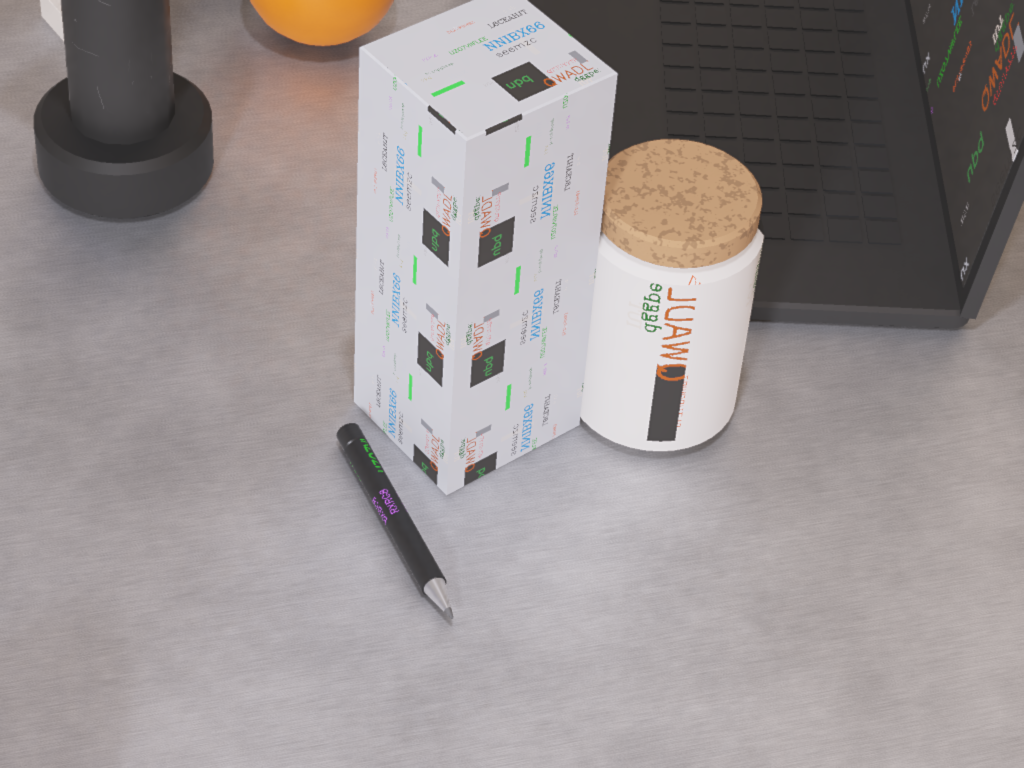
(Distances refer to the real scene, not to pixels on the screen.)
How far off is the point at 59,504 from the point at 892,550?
36.3cm

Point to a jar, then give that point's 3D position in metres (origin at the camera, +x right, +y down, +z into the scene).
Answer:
(671,294), at (0.067, -0.038, 1.034)

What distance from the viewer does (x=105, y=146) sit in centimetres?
118.3

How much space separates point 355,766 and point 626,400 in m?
0.211

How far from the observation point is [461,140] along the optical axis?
0.943 meters

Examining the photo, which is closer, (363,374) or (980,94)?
(363,374)

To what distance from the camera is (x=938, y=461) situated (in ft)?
3.656

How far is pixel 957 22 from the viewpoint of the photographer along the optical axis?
1232mm

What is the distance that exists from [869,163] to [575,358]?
24.3cm

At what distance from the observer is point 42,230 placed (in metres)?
1.191

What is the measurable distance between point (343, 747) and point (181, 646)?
8.4 centimetres

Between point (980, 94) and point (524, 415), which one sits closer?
point (524, 415)

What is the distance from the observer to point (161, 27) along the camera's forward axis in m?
1.153

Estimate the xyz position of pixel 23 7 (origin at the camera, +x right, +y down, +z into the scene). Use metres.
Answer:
(-0.261, -0.201, 1.315)

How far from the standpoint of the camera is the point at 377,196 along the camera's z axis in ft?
3.340

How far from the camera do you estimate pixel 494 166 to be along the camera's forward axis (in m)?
0.961

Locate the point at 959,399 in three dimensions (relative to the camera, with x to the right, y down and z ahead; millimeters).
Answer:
(208, 7, 1144)
